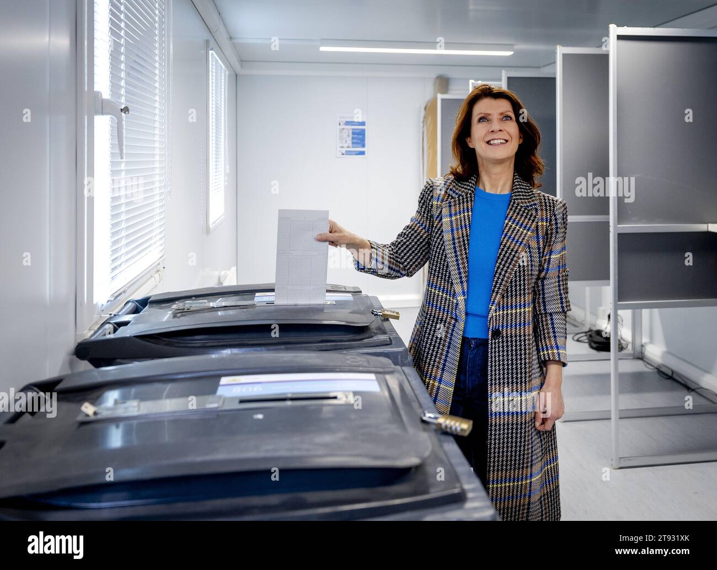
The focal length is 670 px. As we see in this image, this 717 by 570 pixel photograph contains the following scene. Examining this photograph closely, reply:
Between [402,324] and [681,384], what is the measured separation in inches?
98.6

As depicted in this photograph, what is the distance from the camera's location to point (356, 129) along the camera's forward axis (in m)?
6.66

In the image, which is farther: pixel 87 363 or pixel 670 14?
pixel 670 14

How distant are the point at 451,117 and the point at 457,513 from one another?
5461mm

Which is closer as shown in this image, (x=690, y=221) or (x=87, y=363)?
(x=87, y=363)

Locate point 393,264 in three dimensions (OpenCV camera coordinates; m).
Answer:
(0.09, -0.06, 1.79)

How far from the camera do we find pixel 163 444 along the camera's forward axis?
70 cm

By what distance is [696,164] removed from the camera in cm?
278

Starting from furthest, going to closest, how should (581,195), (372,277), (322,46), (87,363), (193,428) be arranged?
(372,277)
(322,46)
(581,195)
(87,363)
(193,428)

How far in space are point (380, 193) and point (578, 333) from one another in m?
2.49

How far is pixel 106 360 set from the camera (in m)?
1.27

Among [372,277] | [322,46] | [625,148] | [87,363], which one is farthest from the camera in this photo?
[372,277]

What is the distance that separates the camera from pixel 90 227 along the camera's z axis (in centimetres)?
152

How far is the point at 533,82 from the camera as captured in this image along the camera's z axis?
4391 mm

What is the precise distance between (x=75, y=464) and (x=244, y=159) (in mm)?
6136

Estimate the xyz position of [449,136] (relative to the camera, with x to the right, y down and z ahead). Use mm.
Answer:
(792, -1300, 5852)

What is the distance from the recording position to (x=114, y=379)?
3.12 ft

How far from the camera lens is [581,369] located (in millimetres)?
4324

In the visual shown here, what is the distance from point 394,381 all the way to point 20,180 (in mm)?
712

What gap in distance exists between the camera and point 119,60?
201 centimetres

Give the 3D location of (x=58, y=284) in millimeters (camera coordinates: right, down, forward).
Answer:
(-601, -1, 1341)

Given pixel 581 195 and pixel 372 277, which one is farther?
pixel 372 277

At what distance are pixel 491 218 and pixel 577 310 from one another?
4.39m
